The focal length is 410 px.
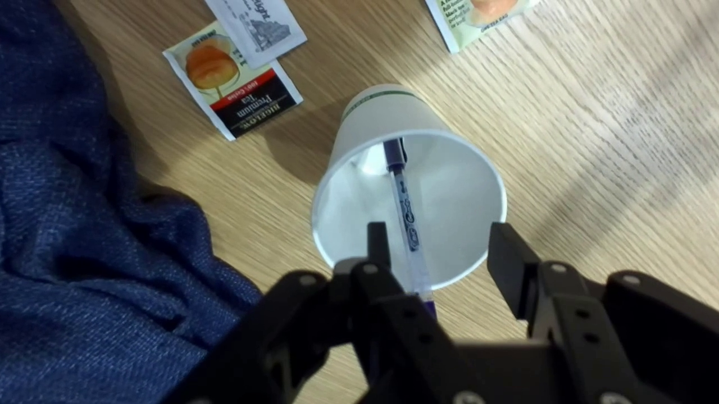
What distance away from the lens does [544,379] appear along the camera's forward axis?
0.279 feet

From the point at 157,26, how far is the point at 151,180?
10.4cm

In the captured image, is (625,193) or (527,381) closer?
(527,381)

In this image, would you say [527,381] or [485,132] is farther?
[485,132]

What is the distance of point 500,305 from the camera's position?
36.9 centimetres

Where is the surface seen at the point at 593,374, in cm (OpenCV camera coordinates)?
(4.2, 3.1, 7.5)

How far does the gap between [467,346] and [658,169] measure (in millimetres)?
286

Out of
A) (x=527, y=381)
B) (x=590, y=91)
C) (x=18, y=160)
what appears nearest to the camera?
(x=527, y=381)

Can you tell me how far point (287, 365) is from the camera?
102mm

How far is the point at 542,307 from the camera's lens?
11.8 centimetres

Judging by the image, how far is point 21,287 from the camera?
241mm

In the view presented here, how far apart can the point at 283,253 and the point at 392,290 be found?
0.731 feet

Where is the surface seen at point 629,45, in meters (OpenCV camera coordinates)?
(0.162, -0.096, 0.251)

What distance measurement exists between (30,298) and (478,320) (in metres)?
0.335

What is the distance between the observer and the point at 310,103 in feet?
0.856

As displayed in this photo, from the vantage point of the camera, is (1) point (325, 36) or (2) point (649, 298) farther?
(1) point (325, 36)

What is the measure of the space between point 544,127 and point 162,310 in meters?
0.285

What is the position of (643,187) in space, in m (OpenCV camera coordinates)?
(0.209, -0.012, 0.308)

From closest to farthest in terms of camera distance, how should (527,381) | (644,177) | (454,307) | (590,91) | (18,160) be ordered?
(527,381) → (18,160) → (590,91) → (644,177) → (454,307)

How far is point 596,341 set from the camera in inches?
3.43

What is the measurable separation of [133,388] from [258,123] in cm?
19.6

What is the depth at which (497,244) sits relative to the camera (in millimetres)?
161

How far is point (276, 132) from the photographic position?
27.0 cm
